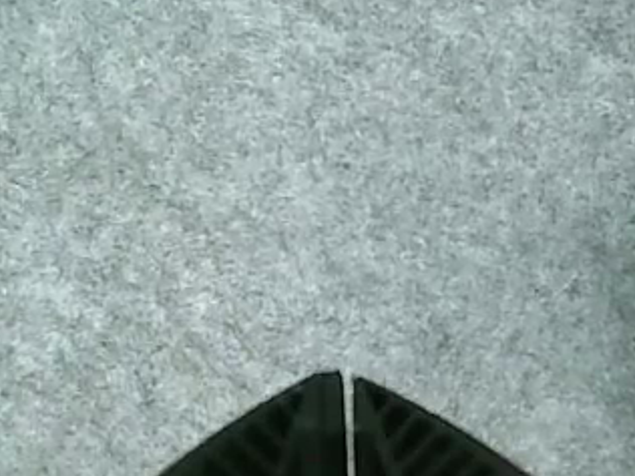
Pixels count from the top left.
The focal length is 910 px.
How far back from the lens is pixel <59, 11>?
24.0 centimeters
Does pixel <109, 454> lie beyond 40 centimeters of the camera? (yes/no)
no
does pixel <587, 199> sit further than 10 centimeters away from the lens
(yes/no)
yes
